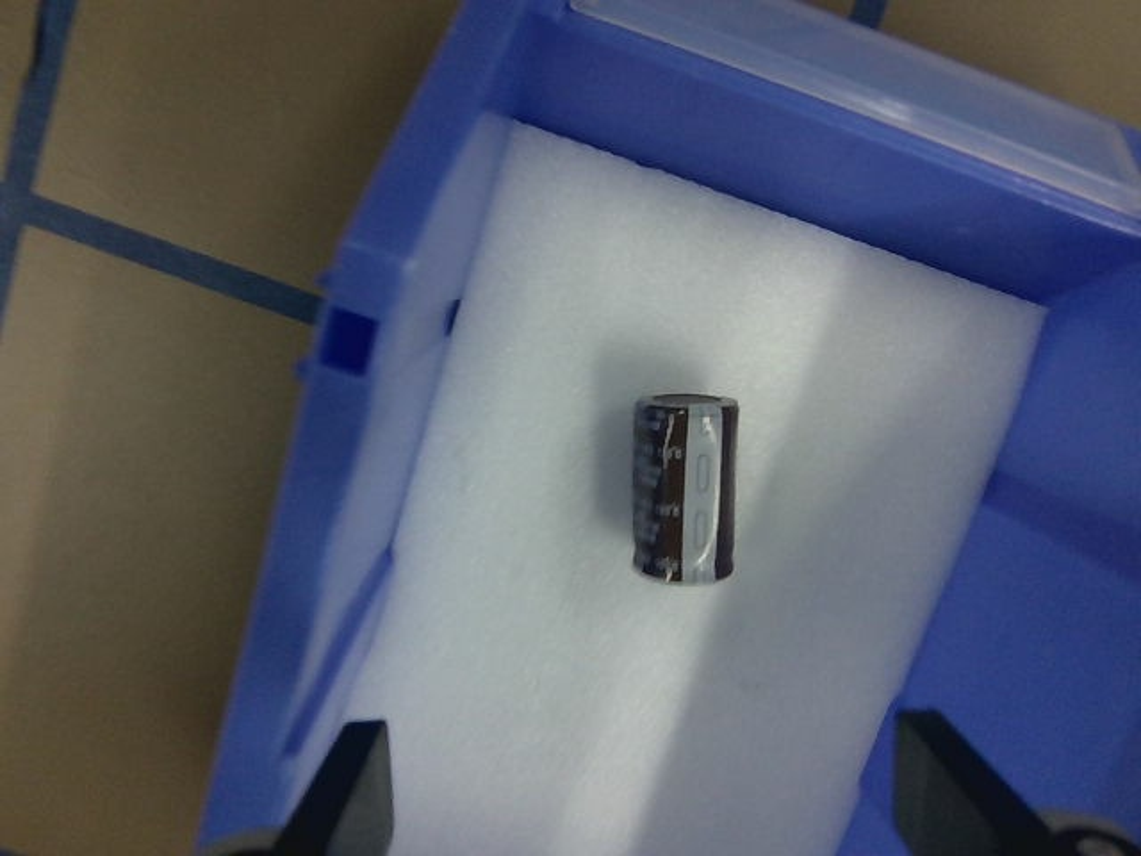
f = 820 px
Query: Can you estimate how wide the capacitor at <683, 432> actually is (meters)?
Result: 0.031 m
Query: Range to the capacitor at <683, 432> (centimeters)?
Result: 24.9 cm
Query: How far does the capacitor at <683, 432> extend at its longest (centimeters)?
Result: 5.9 cm
